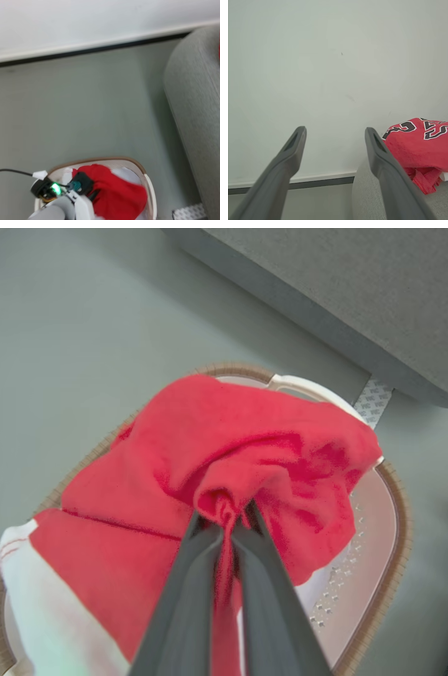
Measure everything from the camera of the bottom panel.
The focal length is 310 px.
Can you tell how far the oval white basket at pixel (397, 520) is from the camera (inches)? It's roughly 9.6 in from the lens.
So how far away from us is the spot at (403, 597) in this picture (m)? Somewhere near 0.380 m.
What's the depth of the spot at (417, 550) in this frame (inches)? It's about 15.7 in away.
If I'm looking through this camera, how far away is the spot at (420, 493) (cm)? That's 42.6 cm.
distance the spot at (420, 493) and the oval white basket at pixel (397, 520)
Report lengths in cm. Close to 23.1 cm.
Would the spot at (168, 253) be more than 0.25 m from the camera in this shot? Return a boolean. true
